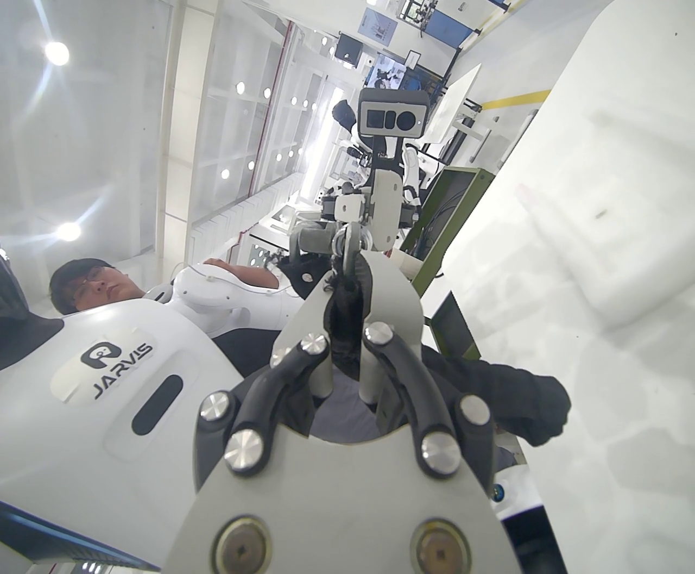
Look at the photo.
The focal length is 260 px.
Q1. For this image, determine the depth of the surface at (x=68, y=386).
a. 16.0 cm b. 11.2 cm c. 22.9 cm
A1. c

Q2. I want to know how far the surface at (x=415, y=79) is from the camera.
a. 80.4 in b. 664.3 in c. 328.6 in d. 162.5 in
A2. d

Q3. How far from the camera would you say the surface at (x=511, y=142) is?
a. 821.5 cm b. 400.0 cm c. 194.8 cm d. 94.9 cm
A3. c

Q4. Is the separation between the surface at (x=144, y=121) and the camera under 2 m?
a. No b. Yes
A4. a

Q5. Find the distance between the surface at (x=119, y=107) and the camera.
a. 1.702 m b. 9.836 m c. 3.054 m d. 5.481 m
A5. c

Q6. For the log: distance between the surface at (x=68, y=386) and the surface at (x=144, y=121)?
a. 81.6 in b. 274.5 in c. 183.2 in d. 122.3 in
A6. c

